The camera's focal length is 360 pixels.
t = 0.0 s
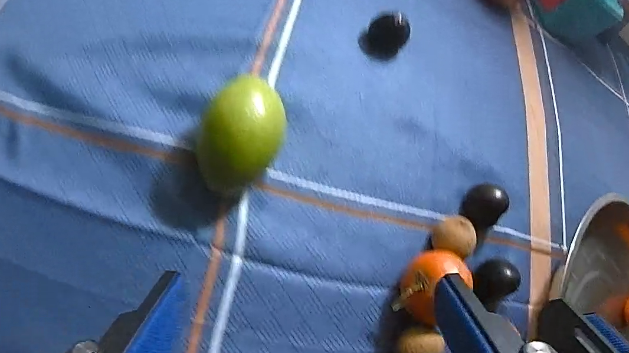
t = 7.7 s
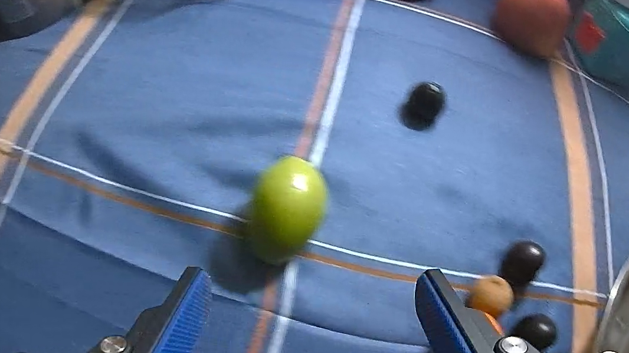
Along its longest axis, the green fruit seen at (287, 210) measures 5.4 cm.
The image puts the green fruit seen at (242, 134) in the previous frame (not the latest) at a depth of 14.2 cm.
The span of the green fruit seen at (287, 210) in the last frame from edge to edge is 3.7 cm.
